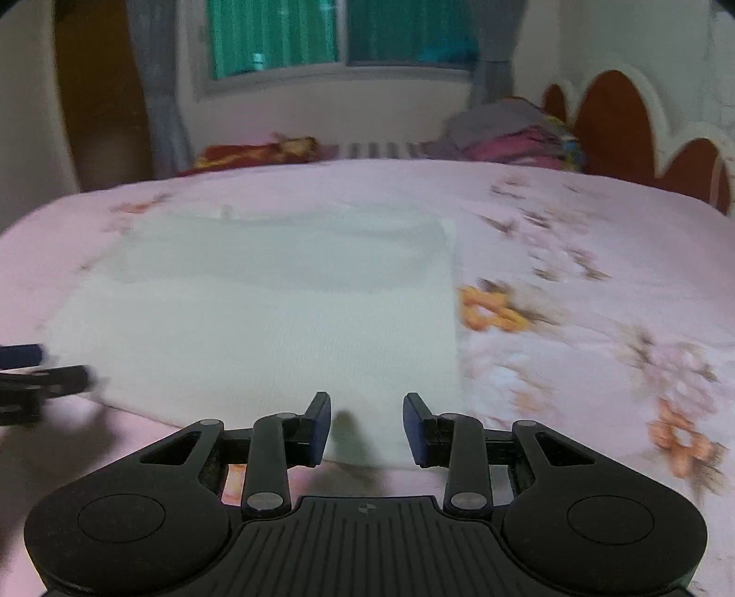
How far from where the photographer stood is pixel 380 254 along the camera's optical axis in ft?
0.98

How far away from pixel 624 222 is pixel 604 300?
0.758 ft

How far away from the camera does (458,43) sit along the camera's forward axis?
1.48 metres

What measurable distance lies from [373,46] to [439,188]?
162.5 cm

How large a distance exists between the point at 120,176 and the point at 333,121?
1.45 meters

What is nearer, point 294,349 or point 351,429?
point 351,429

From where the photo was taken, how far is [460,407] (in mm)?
176

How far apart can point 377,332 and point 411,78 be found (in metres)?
1.82

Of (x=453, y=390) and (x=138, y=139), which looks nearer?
(x=453, y=390)

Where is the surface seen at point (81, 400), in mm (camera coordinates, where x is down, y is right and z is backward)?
(67, -199, -170)

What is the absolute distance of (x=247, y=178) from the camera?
1.596ft

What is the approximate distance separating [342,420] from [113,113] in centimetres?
241.6

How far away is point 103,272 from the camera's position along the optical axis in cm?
29.7

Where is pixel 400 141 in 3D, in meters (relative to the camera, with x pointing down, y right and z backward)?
(-0.867, 0.178, -1.759)

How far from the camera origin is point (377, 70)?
1553mm

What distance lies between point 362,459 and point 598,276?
274mm

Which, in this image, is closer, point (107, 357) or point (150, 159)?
point (107, 357)

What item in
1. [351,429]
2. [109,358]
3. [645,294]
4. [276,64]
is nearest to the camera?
[351,429]

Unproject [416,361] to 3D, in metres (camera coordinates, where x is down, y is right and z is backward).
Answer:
(0.037, 0.029, -0.203)

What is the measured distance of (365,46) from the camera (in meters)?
1.50

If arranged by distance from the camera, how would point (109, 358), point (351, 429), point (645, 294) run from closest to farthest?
point (351, 429) → point (109, 358) → point (645, 294)

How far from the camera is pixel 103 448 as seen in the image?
0.15 m

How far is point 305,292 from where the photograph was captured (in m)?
0.26
